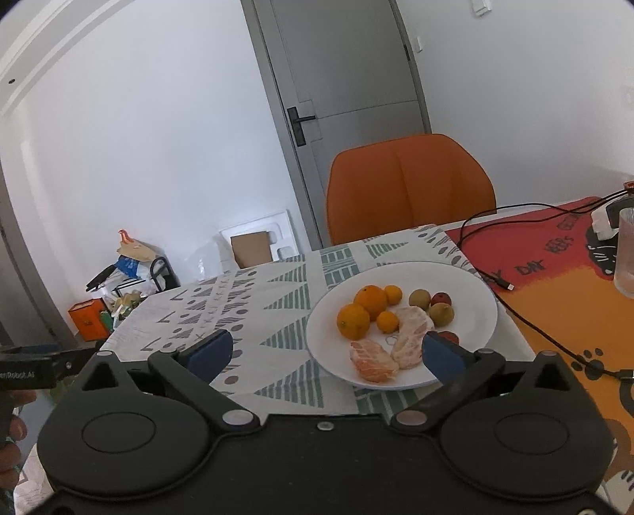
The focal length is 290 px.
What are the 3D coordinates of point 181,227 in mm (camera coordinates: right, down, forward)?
(-952, -228, 1783)

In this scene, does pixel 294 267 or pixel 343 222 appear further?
pixel 343 222

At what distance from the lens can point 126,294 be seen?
1.70 meters

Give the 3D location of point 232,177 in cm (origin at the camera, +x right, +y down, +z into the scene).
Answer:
(-56.4, -50.9, 167.4)

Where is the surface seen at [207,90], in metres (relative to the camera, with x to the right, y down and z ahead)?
(-0.703, -1.018, 1.440)

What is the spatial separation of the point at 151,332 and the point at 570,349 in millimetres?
622

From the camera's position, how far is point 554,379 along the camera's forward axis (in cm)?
6.4

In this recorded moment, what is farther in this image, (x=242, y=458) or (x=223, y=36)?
(x=223, y=36)

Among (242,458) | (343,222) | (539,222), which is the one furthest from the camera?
(343,222)

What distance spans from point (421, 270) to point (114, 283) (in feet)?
6.82

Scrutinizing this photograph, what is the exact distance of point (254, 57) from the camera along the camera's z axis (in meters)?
1.38

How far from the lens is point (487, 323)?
9.83 inches

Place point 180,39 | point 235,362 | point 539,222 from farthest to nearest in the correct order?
point 180,39 > point 539,222 > point 235,362

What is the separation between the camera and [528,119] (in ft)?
2.33

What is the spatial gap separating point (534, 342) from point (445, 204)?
59.4 centimetres

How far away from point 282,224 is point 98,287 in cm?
142.6

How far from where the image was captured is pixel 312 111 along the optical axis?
1530 mm

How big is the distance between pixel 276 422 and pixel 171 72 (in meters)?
2.02

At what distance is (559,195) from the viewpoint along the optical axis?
0.68 m

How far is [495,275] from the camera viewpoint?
373 millimetres

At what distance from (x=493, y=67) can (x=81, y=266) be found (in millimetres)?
2971

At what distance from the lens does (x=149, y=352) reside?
0.40m

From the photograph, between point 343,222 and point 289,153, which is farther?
point 289,153
